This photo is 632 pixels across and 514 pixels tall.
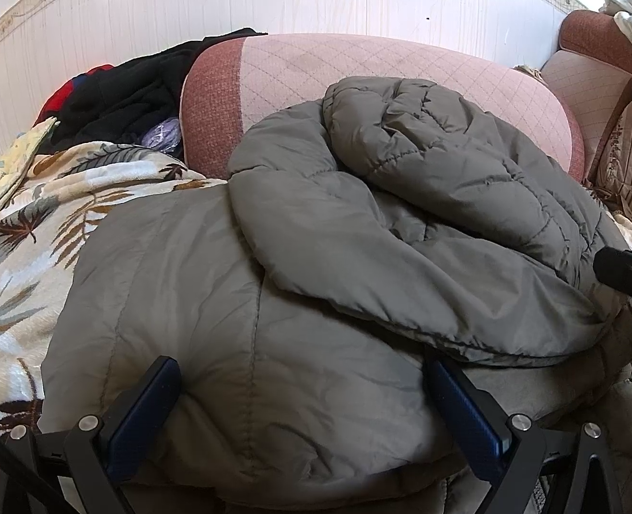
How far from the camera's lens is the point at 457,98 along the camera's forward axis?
18.4cm

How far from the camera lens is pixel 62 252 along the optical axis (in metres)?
0.228

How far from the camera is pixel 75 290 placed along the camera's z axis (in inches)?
4.88

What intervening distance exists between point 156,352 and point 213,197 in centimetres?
9.9

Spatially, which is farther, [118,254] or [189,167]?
[189,167]

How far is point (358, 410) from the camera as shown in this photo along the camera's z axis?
0.083 m

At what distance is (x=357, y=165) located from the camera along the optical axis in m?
0.143

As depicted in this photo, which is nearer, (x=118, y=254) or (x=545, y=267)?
(x=545, y=267)

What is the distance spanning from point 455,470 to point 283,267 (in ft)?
0.334

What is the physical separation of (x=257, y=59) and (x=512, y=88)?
1.440 ft

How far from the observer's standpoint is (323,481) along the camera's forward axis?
0.074m

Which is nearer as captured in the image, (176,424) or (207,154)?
(176,424)

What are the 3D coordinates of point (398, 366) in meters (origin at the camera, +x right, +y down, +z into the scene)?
(0.029, 0.038, 0.094)

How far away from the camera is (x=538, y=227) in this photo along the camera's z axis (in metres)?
0.109

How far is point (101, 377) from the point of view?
91 mm

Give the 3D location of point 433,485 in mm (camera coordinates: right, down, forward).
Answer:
(47, 87, 82)

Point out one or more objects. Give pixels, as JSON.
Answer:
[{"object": "leaf-print plush blanket", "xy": [5, 259]}]

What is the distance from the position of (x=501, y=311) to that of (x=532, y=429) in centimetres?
4.6
